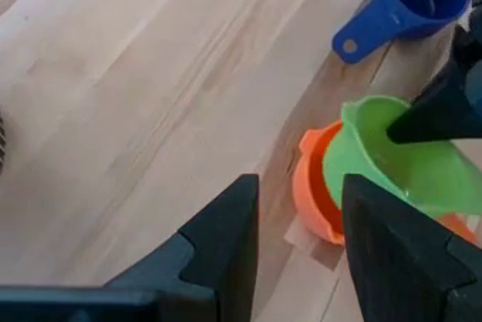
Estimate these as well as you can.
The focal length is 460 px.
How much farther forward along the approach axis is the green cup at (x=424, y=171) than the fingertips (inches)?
6.8 inches
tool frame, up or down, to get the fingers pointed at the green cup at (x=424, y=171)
Down
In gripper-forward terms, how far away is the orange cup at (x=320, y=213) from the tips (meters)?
0.165 meters
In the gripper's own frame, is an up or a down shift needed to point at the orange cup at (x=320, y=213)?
Down
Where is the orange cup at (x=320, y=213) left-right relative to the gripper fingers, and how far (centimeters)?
2.6 centimeters to the right
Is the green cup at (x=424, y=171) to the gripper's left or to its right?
Right
